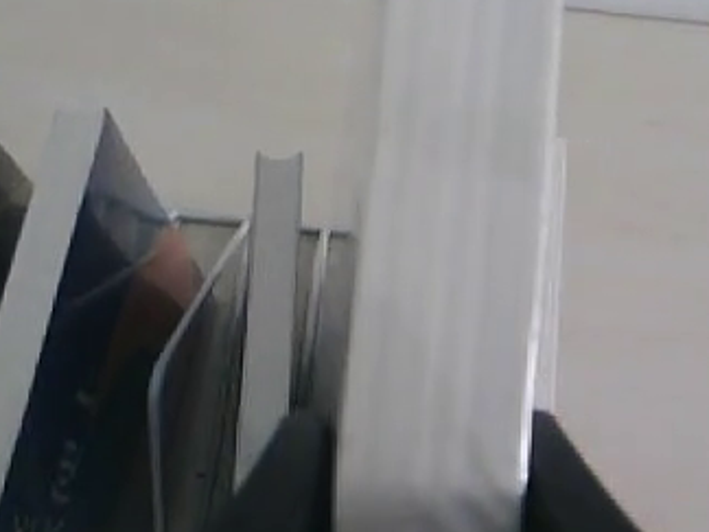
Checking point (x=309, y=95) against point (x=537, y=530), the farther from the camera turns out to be point (x=309, y=95).
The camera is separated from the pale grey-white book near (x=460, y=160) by 3.7 in.
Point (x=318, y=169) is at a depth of 19.3 in.
